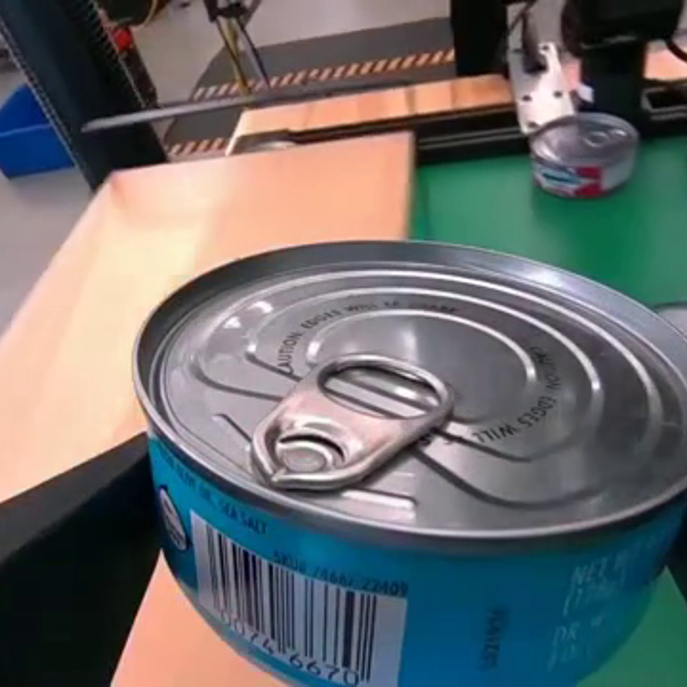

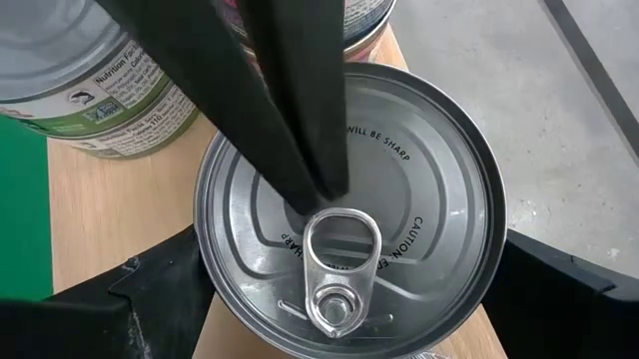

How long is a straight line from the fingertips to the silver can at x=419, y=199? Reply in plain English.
The gap is 3.1 cm.

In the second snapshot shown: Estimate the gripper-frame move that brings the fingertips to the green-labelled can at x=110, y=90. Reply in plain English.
The move is 8.9 cm to the left, 4.5 cm up and 2.9 cm forward.

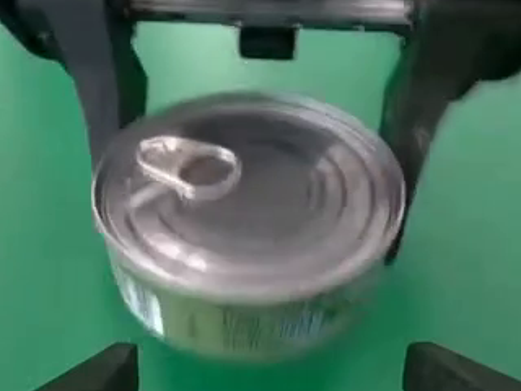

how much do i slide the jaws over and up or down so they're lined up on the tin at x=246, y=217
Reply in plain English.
Move 0.5 cm to the left and 2.2 cm up.

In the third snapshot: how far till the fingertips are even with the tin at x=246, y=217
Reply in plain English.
About 3.6 cm along the axis.

